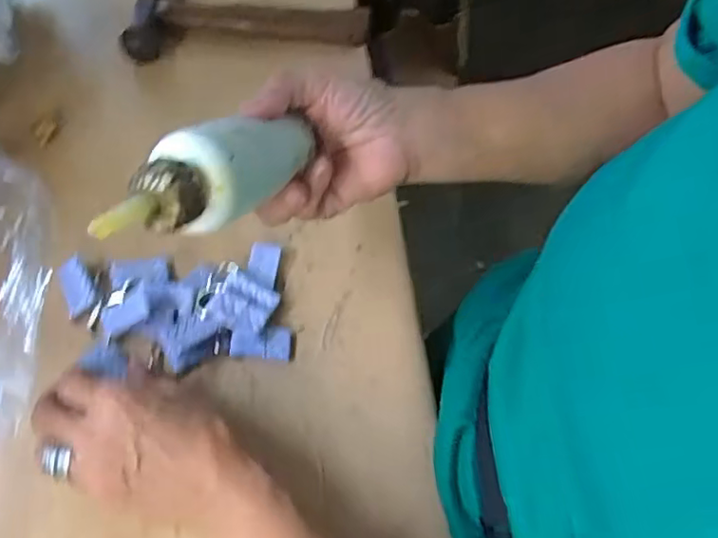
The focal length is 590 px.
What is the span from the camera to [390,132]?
0.31 meters

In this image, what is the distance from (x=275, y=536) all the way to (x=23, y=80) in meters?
0.40

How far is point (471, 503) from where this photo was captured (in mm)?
324

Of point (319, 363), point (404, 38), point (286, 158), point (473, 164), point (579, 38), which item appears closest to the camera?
point (286, 158)

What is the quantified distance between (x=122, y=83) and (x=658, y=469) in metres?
0.44

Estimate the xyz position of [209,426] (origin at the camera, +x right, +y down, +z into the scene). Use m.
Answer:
(-0.075, 0.078, 0.288)

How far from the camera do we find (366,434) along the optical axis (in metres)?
0.36

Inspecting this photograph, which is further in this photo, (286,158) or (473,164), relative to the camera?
(473,164)

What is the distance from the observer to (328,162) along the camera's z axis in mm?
303

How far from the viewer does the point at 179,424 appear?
283 mm

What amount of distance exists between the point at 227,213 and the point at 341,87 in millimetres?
99

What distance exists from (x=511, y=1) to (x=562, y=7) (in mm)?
159

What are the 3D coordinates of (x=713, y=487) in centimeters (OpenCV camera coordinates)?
(11.5, 7.2, 21.8)

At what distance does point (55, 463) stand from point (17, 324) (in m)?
0.07

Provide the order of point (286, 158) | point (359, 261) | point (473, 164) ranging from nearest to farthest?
point (286, 158), point (473, 164), point (359, 261)

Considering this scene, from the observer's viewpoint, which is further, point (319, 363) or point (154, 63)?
point (154, 63)

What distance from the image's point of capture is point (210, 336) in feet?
1.16

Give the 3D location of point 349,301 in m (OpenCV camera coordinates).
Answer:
(-0.007, 0.021, 0.400)

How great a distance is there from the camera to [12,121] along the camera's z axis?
0.42m

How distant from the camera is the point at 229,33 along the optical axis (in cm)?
48.8

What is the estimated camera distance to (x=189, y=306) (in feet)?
1.20

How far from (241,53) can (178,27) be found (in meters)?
0.06
